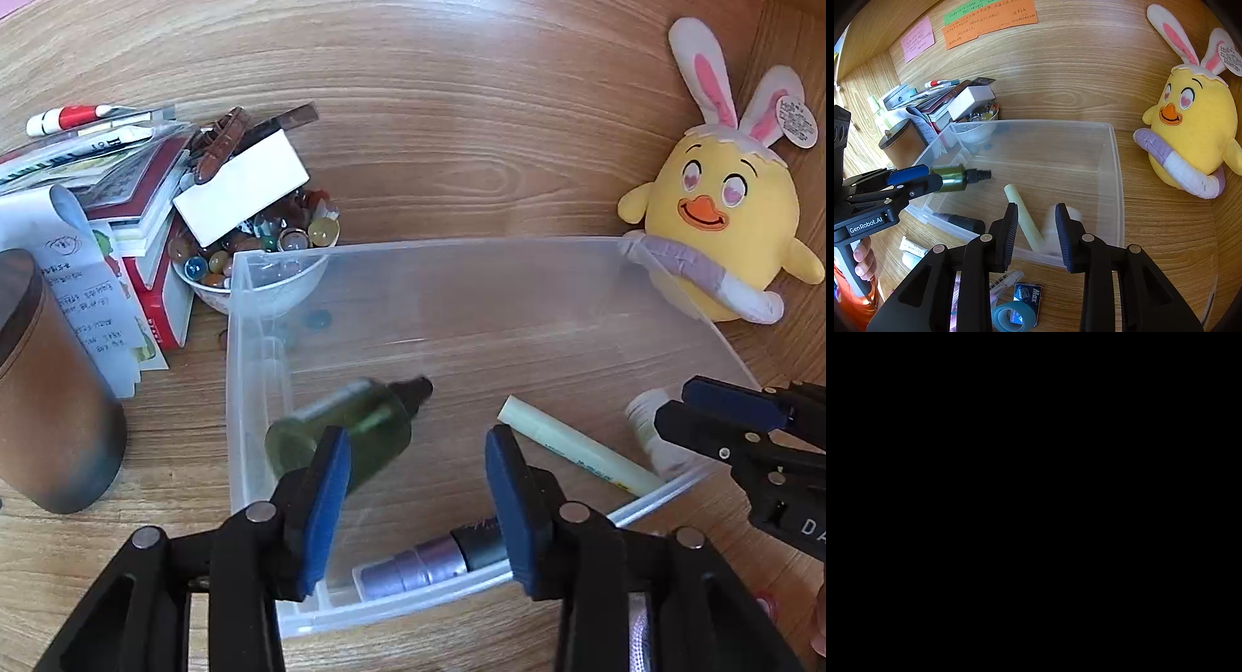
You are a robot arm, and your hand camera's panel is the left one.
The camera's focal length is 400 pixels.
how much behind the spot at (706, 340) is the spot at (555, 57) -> 4.1 cm.
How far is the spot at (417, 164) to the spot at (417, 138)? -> 2.2 cm.
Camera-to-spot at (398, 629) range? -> 14.0 cm.
